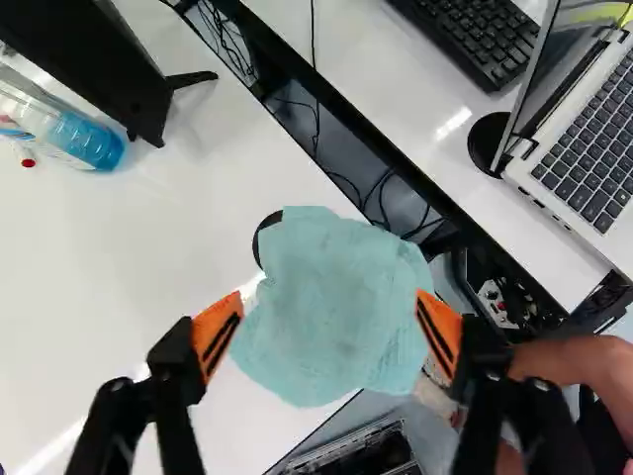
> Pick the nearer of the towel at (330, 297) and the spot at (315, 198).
towel at (330, 297)
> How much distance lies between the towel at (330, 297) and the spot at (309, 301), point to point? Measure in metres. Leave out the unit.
0.024
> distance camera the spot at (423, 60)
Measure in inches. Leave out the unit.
12.3
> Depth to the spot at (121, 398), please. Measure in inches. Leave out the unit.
4.0
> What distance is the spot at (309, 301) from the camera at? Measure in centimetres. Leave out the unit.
24.8
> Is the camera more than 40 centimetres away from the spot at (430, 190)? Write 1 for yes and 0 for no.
0
